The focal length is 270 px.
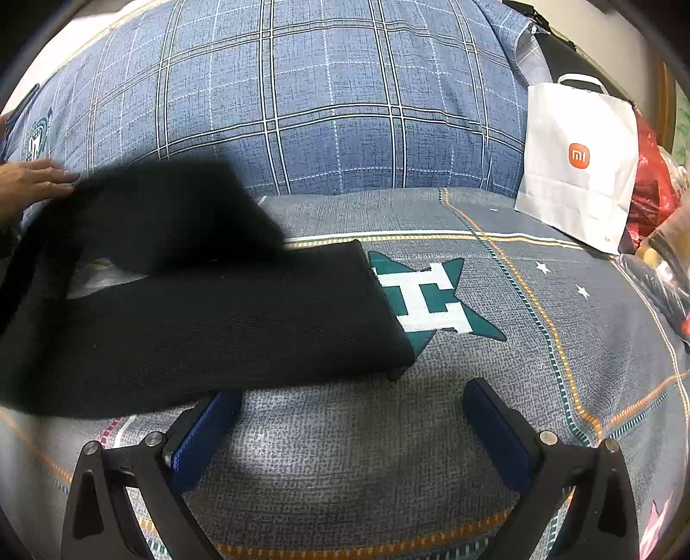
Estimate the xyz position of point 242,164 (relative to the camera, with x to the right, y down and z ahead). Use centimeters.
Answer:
(-13.2, -17.6, 28.6)

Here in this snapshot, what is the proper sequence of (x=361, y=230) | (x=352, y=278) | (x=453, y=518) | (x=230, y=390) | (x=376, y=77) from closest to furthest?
(x=453, y=518), (x=230, y=390), (x=352, y=278), (x=361, y=230), (x=376, y=77)

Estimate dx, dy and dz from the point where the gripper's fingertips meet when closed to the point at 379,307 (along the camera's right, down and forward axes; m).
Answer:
(0.016, -0.034, 0.007)

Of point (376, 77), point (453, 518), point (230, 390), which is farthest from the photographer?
point (376, 77)

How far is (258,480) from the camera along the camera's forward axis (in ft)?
0.272

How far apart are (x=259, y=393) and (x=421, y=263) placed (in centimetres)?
13.0

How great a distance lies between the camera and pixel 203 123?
246 mm

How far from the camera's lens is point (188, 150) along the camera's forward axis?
0.260 metres

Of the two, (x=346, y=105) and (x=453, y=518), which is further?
(x=346, y=105)

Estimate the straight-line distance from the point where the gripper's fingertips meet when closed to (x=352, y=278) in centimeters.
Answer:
5.6

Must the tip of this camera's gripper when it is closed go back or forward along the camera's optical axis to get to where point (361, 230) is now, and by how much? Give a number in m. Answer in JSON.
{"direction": "forward", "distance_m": 0.084}

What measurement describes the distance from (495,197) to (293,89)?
1.022ft

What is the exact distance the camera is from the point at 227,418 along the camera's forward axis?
96 mm

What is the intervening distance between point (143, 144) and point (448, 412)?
0.442m

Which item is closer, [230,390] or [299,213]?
[230,390]

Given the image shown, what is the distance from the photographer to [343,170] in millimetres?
305

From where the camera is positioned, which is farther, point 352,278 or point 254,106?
point 254,106

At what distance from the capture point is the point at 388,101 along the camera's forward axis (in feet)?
0.850

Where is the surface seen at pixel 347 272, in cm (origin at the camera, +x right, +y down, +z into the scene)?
(0.1, -1.8, 15.5)

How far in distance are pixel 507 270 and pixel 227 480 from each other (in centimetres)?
21.3

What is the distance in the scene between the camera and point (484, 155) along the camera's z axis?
30.2 cm

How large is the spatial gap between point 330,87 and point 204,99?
0.164 meters

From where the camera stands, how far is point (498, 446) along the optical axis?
7.2 centimetres

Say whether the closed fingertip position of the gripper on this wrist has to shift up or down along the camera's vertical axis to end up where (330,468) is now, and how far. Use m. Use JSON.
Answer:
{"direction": "down", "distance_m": 0.026}

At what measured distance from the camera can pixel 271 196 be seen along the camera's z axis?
12.00 inches

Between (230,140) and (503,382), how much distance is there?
364mm

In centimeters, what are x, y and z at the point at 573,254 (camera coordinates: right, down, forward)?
(24.2, -5.3, 20.4)
